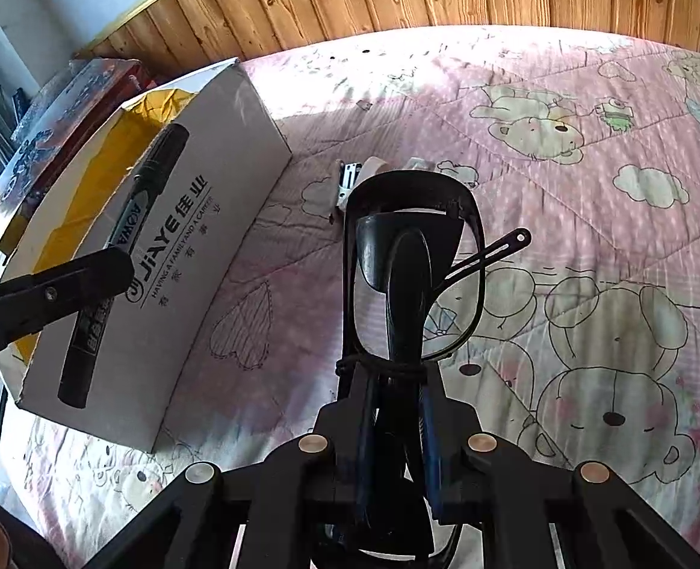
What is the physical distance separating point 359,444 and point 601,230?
0.223 m

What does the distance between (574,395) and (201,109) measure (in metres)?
0.308

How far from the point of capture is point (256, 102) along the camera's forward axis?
283 mm

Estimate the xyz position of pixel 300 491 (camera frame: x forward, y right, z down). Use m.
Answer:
(0.066, -0.011, 0.041)

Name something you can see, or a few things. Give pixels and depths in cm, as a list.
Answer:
- box (197, 254): 26.4 cm

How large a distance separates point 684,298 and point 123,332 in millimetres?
362

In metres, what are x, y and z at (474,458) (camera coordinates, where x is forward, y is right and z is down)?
(0.071, 0.026, 0.038)

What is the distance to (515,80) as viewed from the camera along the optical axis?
0.315 metres

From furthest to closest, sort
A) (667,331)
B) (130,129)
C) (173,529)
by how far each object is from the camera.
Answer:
(130,129), (667,331), (173,529)

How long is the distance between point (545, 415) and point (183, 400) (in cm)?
24.2

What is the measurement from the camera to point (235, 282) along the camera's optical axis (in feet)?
0.948

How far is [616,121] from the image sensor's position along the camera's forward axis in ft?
0.814

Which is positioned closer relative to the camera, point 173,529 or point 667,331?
point 173,529

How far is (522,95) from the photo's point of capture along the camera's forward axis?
0.297 meters

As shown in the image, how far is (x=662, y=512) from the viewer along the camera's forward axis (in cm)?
11.0

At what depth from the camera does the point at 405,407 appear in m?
0.105

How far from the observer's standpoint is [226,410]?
232 mm

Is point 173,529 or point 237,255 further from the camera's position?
point 237,255
